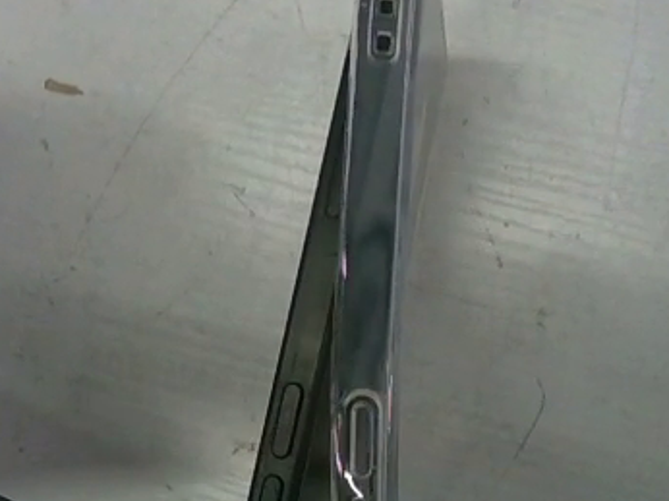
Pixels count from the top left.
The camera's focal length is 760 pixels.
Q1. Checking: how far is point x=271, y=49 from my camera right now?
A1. Point x=271, y=49 lies at roughly 20.0 cm from the camera.

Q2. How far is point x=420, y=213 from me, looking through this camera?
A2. In this image, the depth of point x=420, y=213 is roughly 18.8 cm.

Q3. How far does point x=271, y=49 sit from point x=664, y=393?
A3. Between point x=664, y=393 and point x=271, y=49, the distance is 12.9 cm.

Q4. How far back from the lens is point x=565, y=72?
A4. Point x=565, y=72 sits 18.3 cm from the camera.

